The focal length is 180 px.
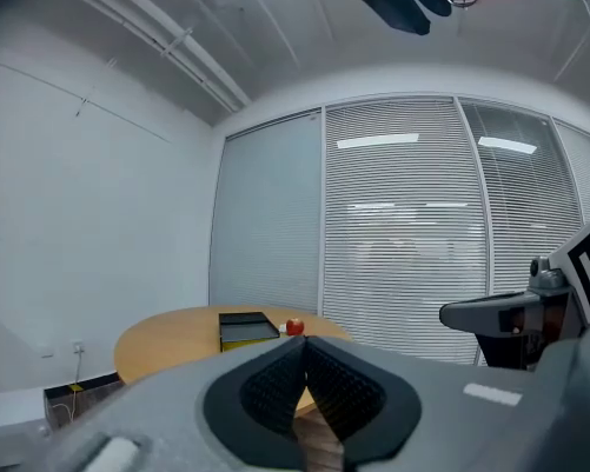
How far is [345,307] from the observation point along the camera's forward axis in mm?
1074

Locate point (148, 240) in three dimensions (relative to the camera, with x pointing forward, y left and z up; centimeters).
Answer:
(128.6, 123.4, -1.7)

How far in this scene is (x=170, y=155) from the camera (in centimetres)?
148.2

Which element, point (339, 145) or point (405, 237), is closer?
point (405, 237)

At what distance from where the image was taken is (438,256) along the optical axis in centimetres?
89.3

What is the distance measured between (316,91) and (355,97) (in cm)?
40.6

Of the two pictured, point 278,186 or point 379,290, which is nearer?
point 379,290

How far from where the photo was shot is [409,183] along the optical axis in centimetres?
103.3

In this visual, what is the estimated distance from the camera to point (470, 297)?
0.761m

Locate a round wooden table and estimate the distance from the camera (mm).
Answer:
[166, 346], 493 mm

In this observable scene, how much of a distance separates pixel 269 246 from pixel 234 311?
0.545m

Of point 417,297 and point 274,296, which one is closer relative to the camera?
point 417,297

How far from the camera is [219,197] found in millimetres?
1704

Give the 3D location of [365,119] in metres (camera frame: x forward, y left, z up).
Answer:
(1.225, -0.540, 0.934)

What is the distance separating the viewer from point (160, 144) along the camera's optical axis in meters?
1.392

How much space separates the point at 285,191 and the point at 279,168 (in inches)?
8.82

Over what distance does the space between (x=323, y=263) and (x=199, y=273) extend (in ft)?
4.155

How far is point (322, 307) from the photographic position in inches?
44.39
